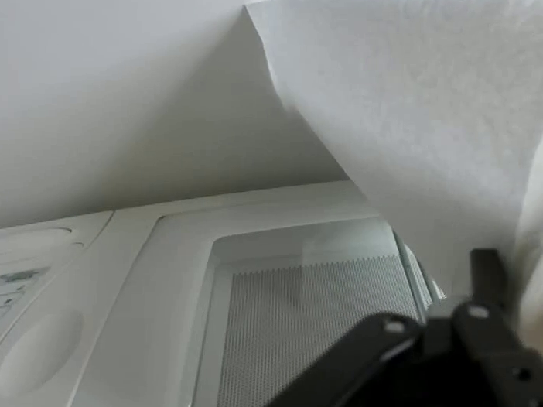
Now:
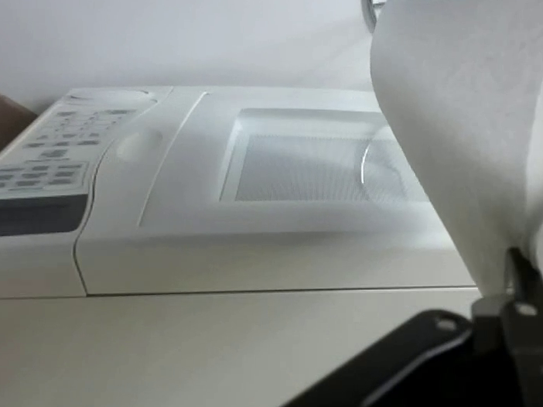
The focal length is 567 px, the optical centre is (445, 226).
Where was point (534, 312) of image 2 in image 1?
on the gripper
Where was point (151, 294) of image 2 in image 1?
out of view
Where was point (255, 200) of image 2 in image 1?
out of view
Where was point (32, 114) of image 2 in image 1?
out of view
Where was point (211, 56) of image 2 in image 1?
[163, 159]
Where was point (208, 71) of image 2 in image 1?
[162, 180]
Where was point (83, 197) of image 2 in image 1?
out of view
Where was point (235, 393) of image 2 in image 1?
out of view
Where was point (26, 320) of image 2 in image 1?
out of view
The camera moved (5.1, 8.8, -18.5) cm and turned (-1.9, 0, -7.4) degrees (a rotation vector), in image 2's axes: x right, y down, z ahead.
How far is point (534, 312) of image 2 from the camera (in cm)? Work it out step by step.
In image 1: it moves with the camera, so can't triangulate
Estimated depth ≈ 12.6 cm
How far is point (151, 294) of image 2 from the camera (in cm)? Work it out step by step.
In image 1: out of view, so can't triangulate
Estimated depth ≈ 34.6 cm
